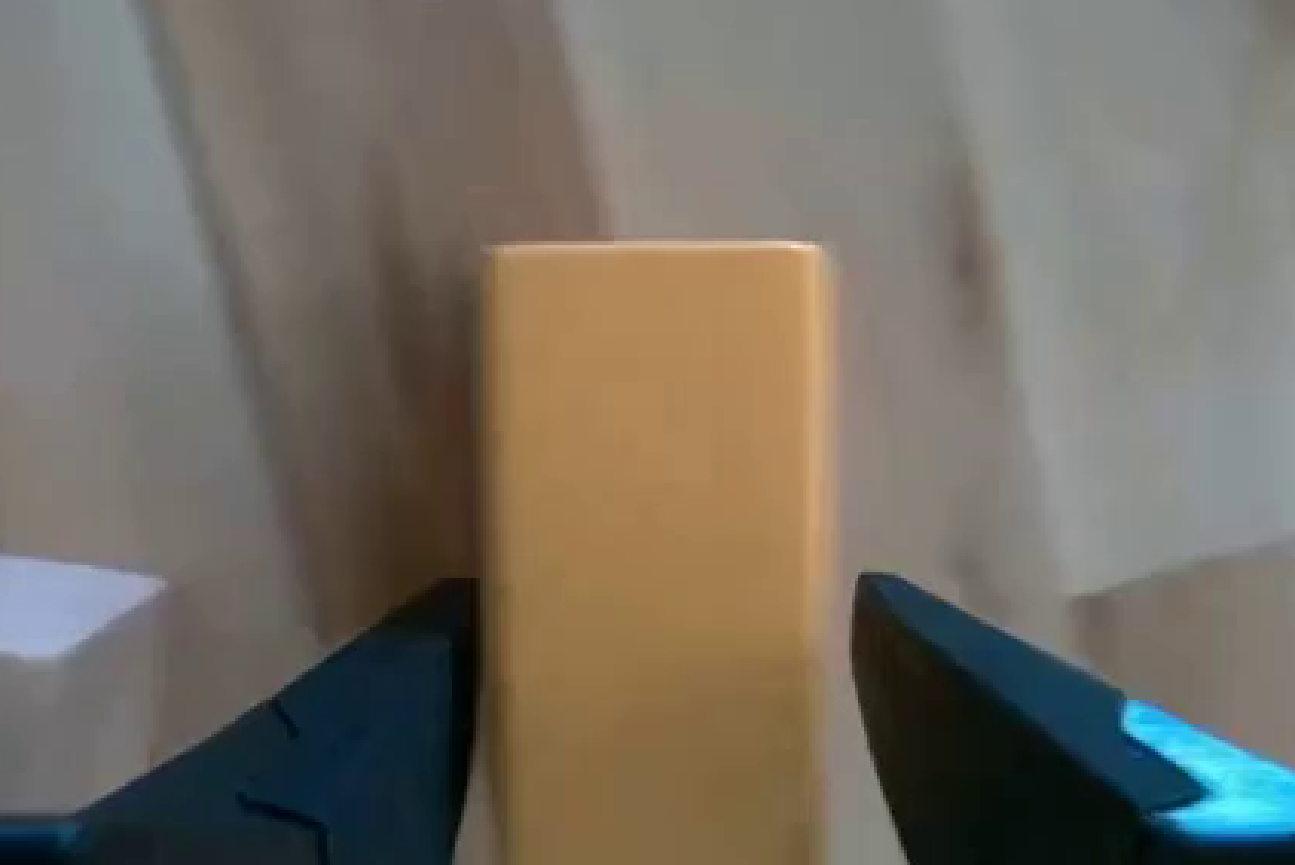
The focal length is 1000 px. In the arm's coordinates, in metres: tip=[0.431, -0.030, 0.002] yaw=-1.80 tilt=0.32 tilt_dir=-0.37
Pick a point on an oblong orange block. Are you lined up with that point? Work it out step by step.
Oblong orange block: pixel (658, 340)
Going straight down, the gripper lands at: (680, 614)
Offset right in the picture ≈ -0.006 m
Offset up in the picture ≈ 0.028 m
Picture right, in the arm's axes = (cos(yaw), sin(yaw)) = (cos(-1.80), sin(-1.80)) = (-0.227, -0.974)
Picture up, in the arm's axes = (-sin(yaw), cos(yaw)) = (0.974, -0.227)
Move = offset right * picture right + offset up * picture up = -0.006 * (-0.227, -0.974) + 0.028 * (0.974, -0.227) = (0.029, -0.001) m
New position = tip + move = (0.431, -0.030) + (0.029, -0.001) = (0.460, -0.031) m
Length of the move = sqrt(0.029^2 + (-0.001)^2) = 0.029 m
Lined up (within 0.02 m)? 0.029 >= 0.02, so no
